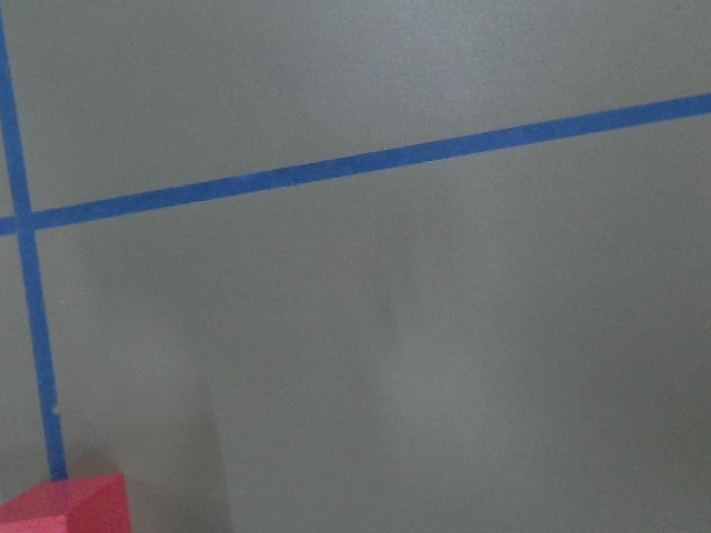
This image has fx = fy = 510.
Does the spot at pixel [476, 335] sit beyond the 40 cm mark from the camera? Nope.
please estimate depth for the spot at pixel [334, 224]
Tell me briefly. 27.6 cm.
What distance is the spot at pixel [463, 54] from the camera at? Tell me briefly. Looks like 27.5 cm.
How far does the spot at pixel [607, 66] lie from the point of view of this shot? Tell me briefly. I'd say 27.1 cm.
Where along the depth axis is the spot at pixel [126, 30], counting from the camera? Tell me briefly. Estimated at 28.5 cm.
If you measured straight from the spot at pixel [79, 314] to the spot at pixel [463, 54] with a ruler, what would you get? Tell me briefly. Approximately 25.3 cm.
What depth does the camera see the spot at pixel [79, 314] at? Tell me briefly. Its depth is about 28.3 cm.
distance camera the spot at pixel [1, 250]
Tell me briefly. Its depth is about 28.6 cm.
